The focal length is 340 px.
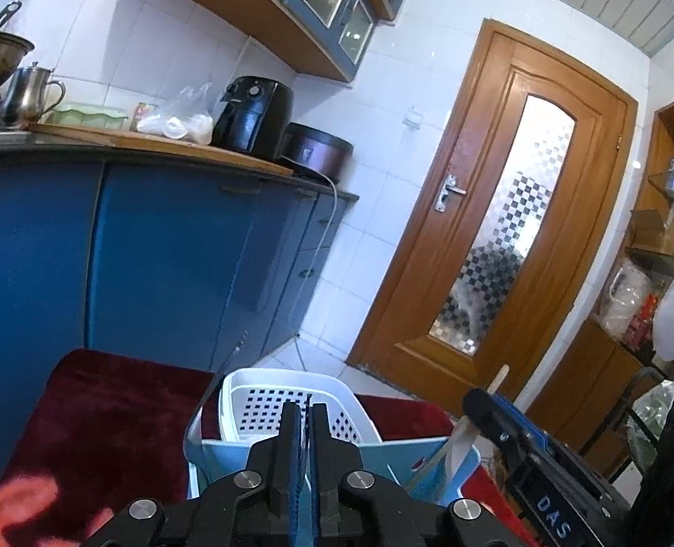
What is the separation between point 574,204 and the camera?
1.242 meters

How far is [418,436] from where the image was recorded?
1.394 ft

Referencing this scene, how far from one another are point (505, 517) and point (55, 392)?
1.807 ft

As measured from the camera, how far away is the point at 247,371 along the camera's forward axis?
285 millimetres

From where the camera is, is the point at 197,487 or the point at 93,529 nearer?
the point at 197,487

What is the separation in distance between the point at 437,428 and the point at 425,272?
1111mm

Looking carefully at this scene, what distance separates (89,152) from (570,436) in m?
1.462

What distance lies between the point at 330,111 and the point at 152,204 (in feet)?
4.099

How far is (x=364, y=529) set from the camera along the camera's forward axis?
61mm

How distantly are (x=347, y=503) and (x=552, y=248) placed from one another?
5.199ft

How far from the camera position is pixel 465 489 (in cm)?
34.4

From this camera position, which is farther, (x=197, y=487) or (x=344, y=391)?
(x=344, y=391)

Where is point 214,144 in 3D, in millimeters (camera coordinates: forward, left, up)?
(981, 379, 425)

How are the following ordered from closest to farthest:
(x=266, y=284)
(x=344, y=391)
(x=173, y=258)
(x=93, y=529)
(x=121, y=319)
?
(x=93, y=529) < (x=344, y=391) < (x=121, y=319) < (x=173, y=258) < (x=266, y=284)

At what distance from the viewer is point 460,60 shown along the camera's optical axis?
4.275ft

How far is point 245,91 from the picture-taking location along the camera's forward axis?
0.945m

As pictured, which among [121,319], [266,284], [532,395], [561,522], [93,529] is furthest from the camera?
[532,395]

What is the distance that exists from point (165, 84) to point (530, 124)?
1.473m

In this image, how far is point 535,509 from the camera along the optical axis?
0.293 ft

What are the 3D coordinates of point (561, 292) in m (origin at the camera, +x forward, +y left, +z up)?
(1.310, -1.036, -0.045)

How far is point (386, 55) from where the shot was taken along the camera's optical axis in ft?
4.601

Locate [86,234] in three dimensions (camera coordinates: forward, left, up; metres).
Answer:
(0.412, 0.375, 0.074)

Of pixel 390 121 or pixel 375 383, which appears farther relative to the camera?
pixel 375 383
